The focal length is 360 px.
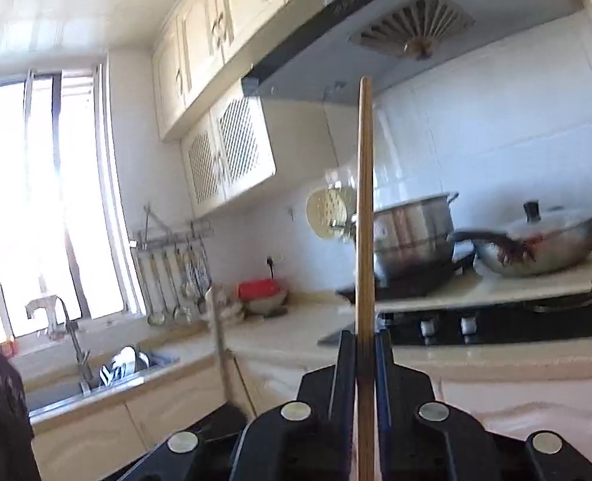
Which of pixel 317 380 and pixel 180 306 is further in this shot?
pixel 180 306

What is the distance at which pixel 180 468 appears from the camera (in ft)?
0.202

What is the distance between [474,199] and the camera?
105.6 cm

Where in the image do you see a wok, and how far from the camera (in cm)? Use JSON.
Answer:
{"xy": [534, 239], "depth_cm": 57.9}

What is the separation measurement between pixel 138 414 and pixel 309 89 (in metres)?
1.157

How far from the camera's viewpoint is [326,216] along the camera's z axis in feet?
5.016

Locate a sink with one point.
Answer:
[97, 375]

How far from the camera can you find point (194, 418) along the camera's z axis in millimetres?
1096

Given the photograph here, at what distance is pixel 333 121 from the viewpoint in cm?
145.0

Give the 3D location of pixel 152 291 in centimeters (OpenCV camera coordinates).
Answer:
(-70.2, 24.0, 166.4)

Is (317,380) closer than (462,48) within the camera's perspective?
Yes

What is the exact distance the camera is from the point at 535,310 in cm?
64.6

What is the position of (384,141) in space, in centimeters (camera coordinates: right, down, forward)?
(31.6, -36.9, 128.4)

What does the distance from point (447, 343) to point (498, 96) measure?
0.759 meters

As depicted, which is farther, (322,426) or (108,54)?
(108,54)

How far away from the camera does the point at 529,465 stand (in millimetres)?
53

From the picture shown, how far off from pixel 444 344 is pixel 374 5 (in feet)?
2.435

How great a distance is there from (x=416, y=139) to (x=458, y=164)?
0.603 ft

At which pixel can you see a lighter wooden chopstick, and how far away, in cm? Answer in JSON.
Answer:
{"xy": [364, 216], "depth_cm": 13.0}

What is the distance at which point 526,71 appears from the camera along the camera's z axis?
83.1 centimetres
